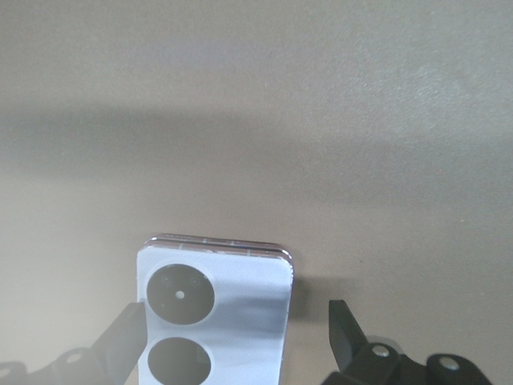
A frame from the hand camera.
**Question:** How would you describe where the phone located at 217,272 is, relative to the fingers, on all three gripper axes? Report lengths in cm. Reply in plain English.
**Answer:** 0.8 cm to the left, 2.7 cm up and 2.2 cm back from the fingertips.

